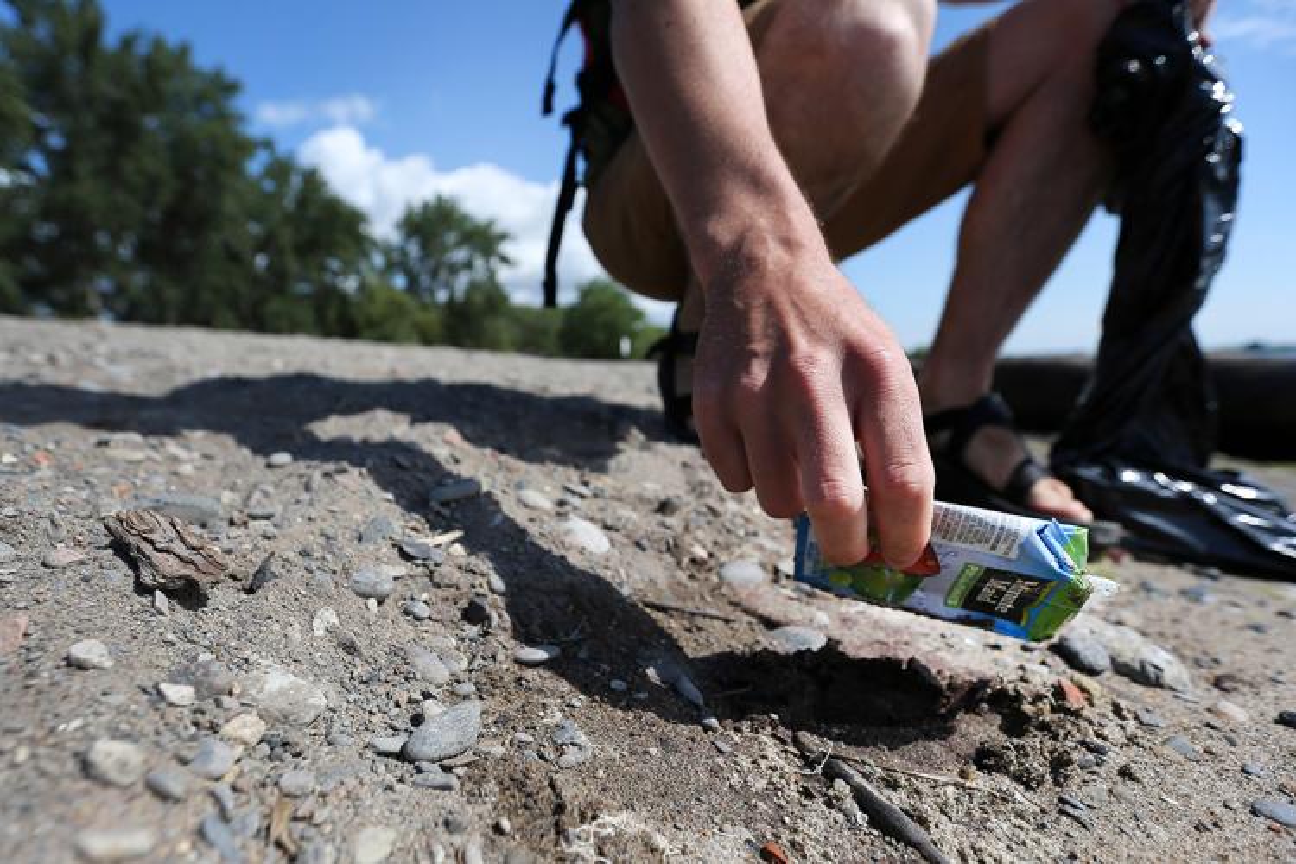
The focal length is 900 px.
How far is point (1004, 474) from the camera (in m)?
0.62
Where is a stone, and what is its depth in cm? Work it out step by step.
Position in the image: (284, 697)
Edge pixels: (244, 683), (324, 709)
Size in pixels = sqrt((324 - 244)^2 + (709 - 683)^2) = 84 px
Physical size: about 2.9 cm
Depth = focal length * physical size / size in pixels = 900 * 2.9 / 84 = 31.1 cm
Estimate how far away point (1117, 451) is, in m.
0.71
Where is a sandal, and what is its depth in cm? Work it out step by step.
Position in the image: (676, 379)
Edge pixels: (676, 311), (683, 441)
Size in pixels = sqrt((683 - 676)^2 + (441 - 311)^2) = 130 px
Physical size: about 9.4 cm
Depth = focal length * physical size / size in pixels = 900 * 9.4 / 130 = 65.1 cm
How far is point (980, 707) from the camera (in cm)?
39.6
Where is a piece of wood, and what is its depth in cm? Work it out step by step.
Position in the image: (166, 550)
Edge pixels: (104, 519), (220, 578)
Size in pixels = sqrt((220 - 104)^2 + (578 - 519)^2) = 130 px
Physical size: about 5.2 cm
Depth = focal length * physical size / size in pixels = 900 * 5.2 / 130 = 36.0 cm
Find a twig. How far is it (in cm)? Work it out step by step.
Position in the image: (685, 609)
Edge pixels: (635, 598), (733, 619)
Size in pixels = sqrt((733 - 635)^2 + (619 - 598)^2) = 100 px
Physical size: about 5.0 cm
Depth = focal length * physical size / size in pixels = 900 * 5.0 / 100 = 45.0 cm
